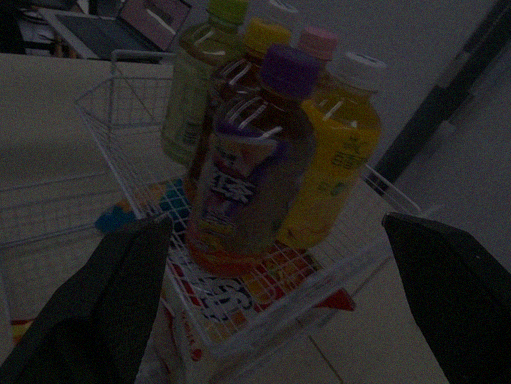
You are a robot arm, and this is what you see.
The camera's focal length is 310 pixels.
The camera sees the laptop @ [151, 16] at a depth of 1.128 meters.
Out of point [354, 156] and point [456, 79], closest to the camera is point [354, 156].
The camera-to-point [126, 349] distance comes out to 0.068 meters.
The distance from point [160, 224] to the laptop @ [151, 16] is 1.275 meters.
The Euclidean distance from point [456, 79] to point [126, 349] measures 0.770 meters.
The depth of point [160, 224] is 0.092 meters.
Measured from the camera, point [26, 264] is 0.326 meters away.
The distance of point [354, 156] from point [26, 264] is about 0.344 meters.
